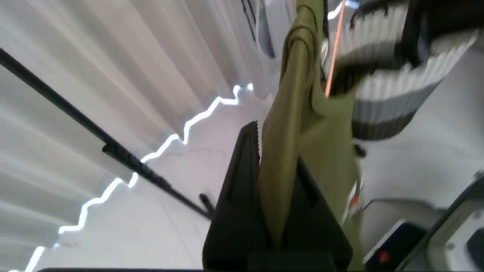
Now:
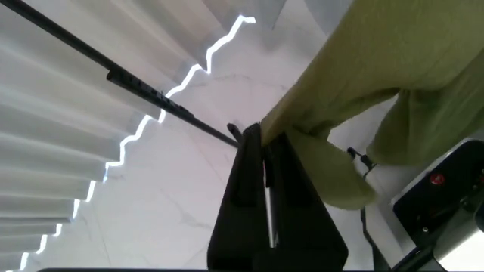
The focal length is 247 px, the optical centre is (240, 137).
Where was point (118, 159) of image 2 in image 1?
[76, 223]
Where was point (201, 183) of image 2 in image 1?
[165, 254]
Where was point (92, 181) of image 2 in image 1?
[40, 247]
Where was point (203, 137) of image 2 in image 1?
[172, 205]
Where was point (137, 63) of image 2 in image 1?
[118, 129]
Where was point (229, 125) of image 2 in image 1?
[201, 196]
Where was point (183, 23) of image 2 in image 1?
[168, 99]
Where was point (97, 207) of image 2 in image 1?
out of view
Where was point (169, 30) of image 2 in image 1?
[155, 104]
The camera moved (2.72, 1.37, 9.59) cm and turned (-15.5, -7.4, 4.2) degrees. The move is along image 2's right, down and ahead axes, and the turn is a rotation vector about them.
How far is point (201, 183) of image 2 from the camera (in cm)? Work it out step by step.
Same point in image 1: (165, 254)
Lens distortion: small
With the camera's turn undone = (165, 254) rotated by (15.5, 7.4, -4.2) degrees = (209, 181)
Disparity in x = 209 - 201 = 8 px, too small to triangulate
Depth by eye ~ 123.6 cm
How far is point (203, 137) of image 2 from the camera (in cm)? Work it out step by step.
Same point in image 1: (172, 205)
Lens distortion: small
With the camera's turn undone = (172, 205) rotated by (15.5, 7.4, -4.2) degrees = (210, 139)
Disparity in x = 210 - 203 = 7 px, too small to triangulate
Depth by eye ~ 132.2 cm
